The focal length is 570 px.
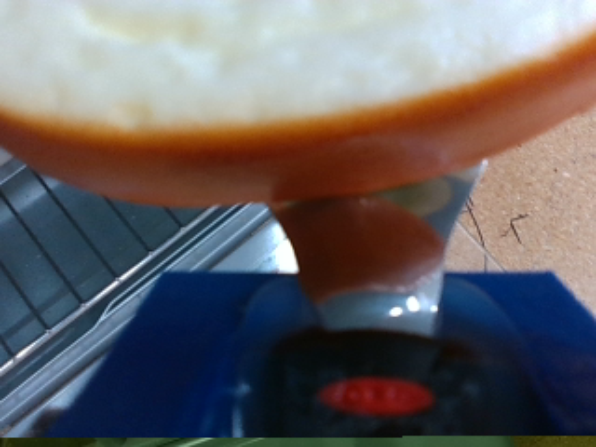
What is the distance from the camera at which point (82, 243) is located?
284mm

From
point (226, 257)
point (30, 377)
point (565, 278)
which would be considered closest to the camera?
point (30, 377)

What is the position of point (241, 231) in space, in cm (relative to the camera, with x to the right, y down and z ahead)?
(-3.7, 0.5, 31.2)

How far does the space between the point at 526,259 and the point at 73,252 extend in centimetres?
29.3

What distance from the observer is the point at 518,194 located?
1.360ft

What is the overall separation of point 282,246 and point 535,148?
0.699 ft

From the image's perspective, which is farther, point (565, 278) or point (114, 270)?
point (565, 278)

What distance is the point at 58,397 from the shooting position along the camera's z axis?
0.984 feet

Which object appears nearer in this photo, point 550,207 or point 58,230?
point 58,230

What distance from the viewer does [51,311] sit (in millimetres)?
274

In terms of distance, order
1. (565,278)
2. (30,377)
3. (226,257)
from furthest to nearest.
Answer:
(565,278)
(226,257)
(30,377)

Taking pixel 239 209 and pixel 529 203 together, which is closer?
pixel 239 209

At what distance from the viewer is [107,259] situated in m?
0.282

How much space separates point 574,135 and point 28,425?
0.401 metres

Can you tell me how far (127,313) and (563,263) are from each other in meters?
0.293

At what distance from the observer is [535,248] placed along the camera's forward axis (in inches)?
15.89

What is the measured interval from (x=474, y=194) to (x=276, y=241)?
161mm

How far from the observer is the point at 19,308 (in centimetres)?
27.3

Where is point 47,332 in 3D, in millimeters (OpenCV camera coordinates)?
(-123, 52, 272)

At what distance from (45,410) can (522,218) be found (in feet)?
1.071

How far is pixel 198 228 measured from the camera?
0.294 meters

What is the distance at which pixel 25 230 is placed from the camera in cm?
28.6

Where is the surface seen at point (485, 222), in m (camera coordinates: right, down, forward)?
(0.127, 0.000, 0.409)
